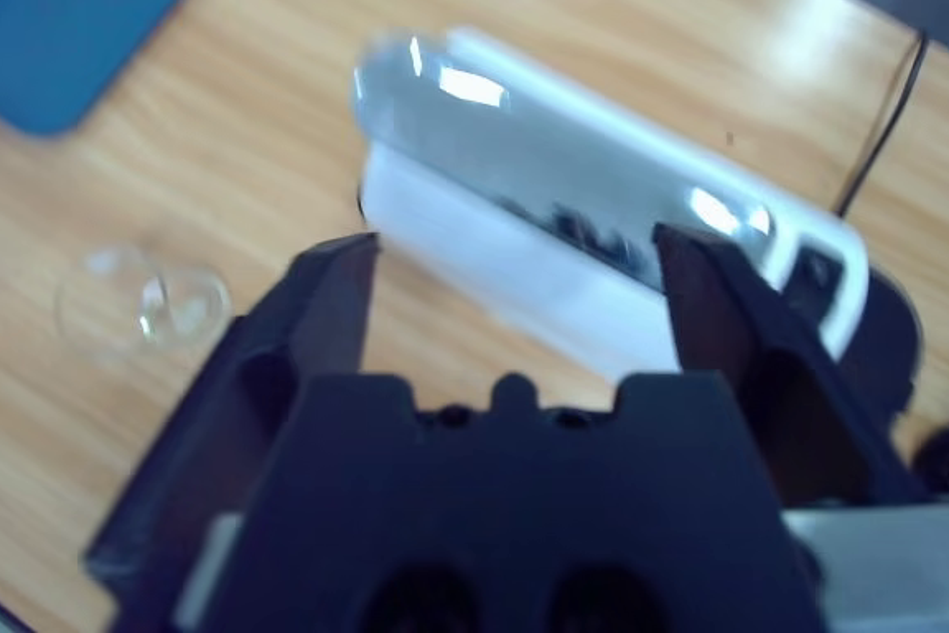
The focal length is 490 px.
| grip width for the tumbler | 83 mm |
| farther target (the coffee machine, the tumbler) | the tumbler |
